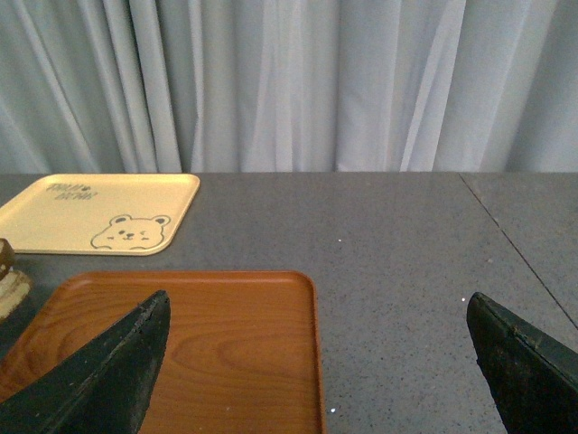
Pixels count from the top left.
Query: what move, relative to the hand itself, reaches the wood tray at 241,368
Measure in metres. Format: JSON Use signs: + is left and up and forward.
Result: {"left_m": 0.054, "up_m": -0.225, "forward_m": 0.152}
